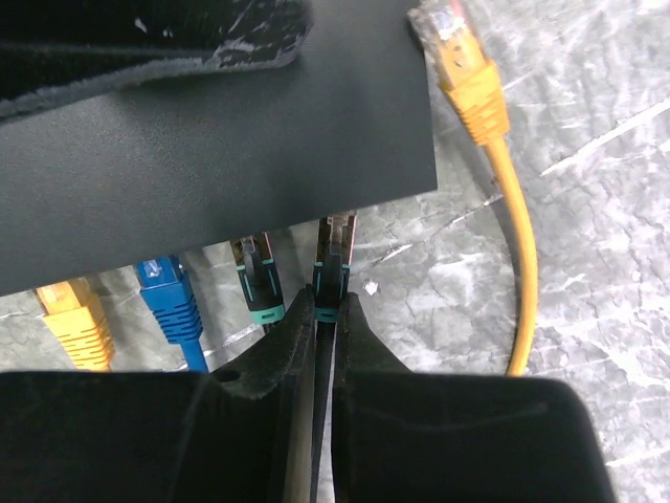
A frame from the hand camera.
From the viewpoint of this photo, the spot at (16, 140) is 9.3 cm away.
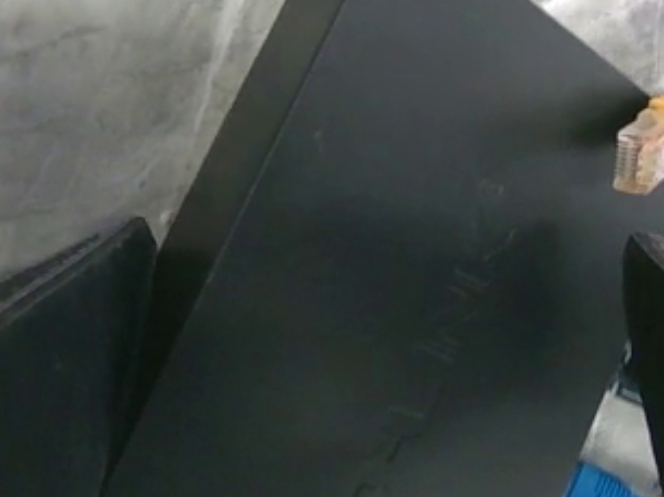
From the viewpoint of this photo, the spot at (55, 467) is 12.0 cm away.
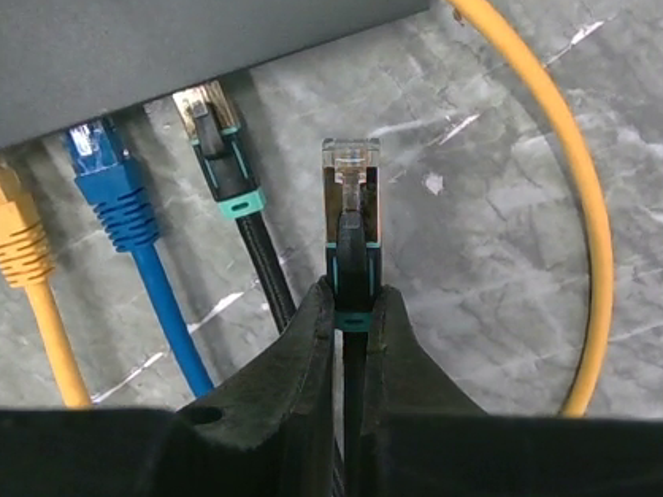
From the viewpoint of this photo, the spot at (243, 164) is 15.5 cm away.
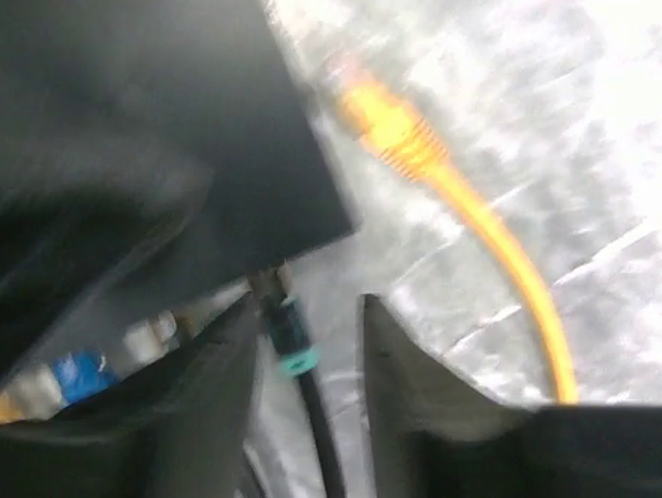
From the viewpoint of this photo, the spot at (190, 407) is 7.9 cm away.
